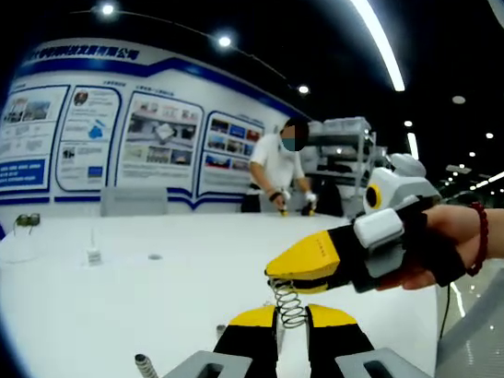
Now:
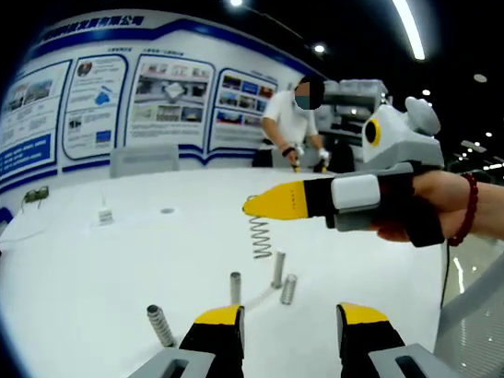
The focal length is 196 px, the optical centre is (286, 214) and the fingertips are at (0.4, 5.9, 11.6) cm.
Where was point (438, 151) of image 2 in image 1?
[430, 185]
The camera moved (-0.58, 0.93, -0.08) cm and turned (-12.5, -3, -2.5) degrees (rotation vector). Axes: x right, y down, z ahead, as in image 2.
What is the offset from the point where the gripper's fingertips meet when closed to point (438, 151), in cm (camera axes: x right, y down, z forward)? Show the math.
In image 1: (430, 185)
Lens distortion: too large to triangulate
Depth ≈ 13.0 cm
Right of the camera ≈ 13.6 cm
Down from the camera ≈ -5.6 cm
Offset = (right, down, depth) − fingertips = (13.6, -5.6, 13.0) − (0.4, 5.9, 11.6) = (13.2, -11.5, 1.4) cm
Between the fingers? no
